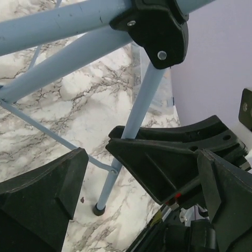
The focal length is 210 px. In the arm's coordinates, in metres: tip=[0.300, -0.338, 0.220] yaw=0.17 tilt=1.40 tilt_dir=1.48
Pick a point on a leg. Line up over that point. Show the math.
Leg: pixel (134, 121)
Going straight down, the gripper lands at: (10, 178)
Offset right in the picture ≈ 0.015 m
Offset up in the picture ≈ 0.037 m
Picture right, in the arm's axes = (cos(yaw), sin(yaw)) = (cos(0.17), sin(0.17)) = (0.986, 0.169)
Picture up, in the arm's axes = (-sin(yaw), cos(yaw)) = (-0.169, 0.986)
Move = offset right × picture right + offset up × picture up = 0.015 × (0.986, 0.169) + 0.037 × (-0.169, 0.986) = (0.009, 0.039) m
Goal = tip + move = (0.300, -0.338) + (0.009, 0.039) = (0.309, -0.299) m
Length of the move = √(0.009² + 0.039²) = 0.040 m
Lined up before moving (within 0.02 m)? 0.040 ≥ 0.02, so no
